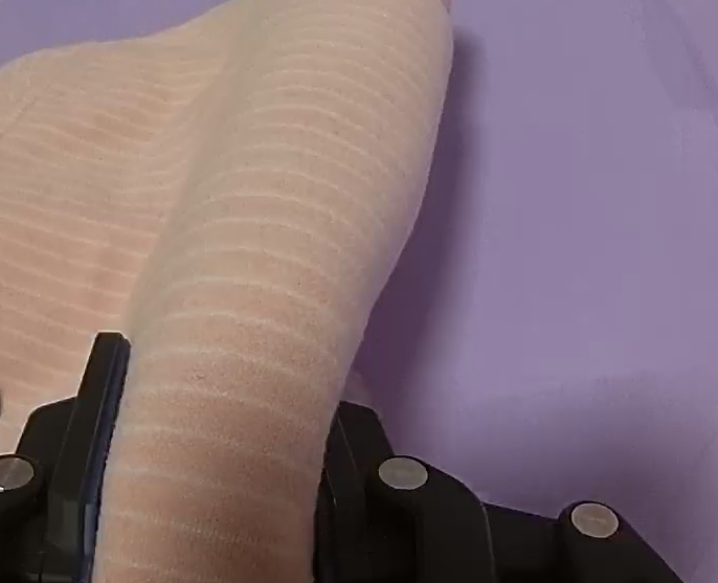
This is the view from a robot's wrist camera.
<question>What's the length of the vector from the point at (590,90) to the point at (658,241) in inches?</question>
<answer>2.4 inches</answer>
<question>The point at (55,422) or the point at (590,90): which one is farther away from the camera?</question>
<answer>the point at (590,90)</answer>
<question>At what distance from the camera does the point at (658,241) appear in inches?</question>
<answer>6.6 inches</answer>
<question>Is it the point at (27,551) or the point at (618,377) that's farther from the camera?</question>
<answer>the point at (618,377)</answer>
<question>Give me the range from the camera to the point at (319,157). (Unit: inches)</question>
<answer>4.3 inches</answer>
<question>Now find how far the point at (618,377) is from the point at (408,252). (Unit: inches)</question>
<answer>2.7 inches</answer>
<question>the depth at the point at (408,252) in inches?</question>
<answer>7.2 inches</answer>
